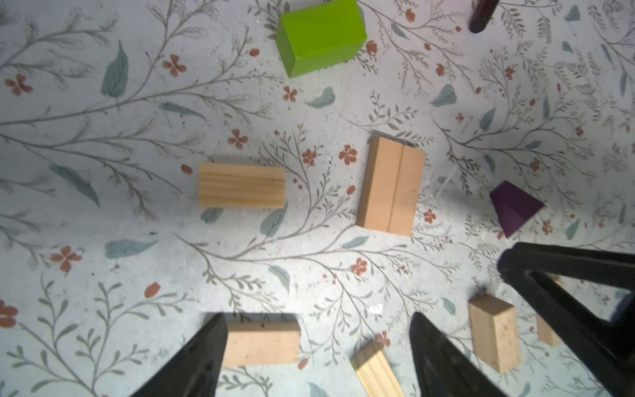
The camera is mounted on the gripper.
[request] What's the range from the camera to the lime-green block @ (x=320, y=36)? [centimetres]
[reply] 16.0
[request] For my lab report, what is the width of the grooved block @ (x=232, y=185)? [centimetres]
[reply] 2.8
[request] How big is the grooved block @ (x=232, y=185) along its longest side? [centimetres]
[reply] 6.0
[request] Estimate depth: the pale wood block @ (x=492, y=313). [centimetres]
[reply] 22.4
